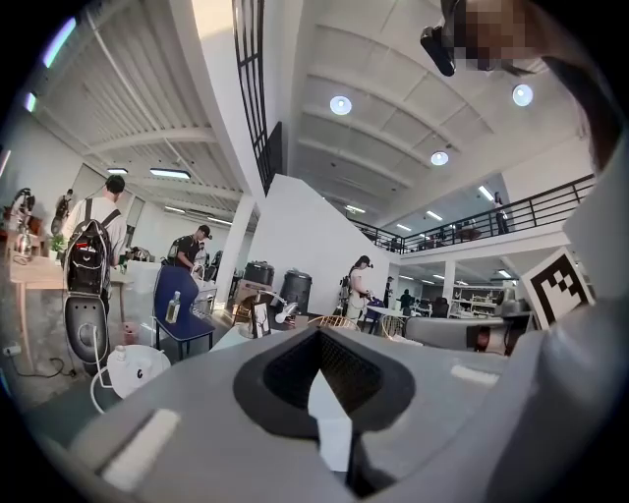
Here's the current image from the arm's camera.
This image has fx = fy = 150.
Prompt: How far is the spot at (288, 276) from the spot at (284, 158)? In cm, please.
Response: The spot at (284, 158) lies at a distance from the spot at (288, 276) of about 393.1 cm.

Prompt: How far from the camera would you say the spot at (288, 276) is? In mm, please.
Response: Looking through the camera, the spot at (288, 276) is about 2906 mm away.

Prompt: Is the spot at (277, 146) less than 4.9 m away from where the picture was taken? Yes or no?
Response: yes

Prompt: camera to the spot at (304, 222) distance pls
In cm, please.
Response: The distance from the camera to the spot at (304, 222) is 361.8 cm.

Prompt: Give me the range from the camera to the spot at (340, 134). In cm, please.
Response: The spot at (340, 134) appears at a camera distance of 398.5 cm.

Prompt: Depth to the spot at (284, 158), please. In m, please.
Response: The spot at (284, 158) appears at a camera distance of 4.385 m.

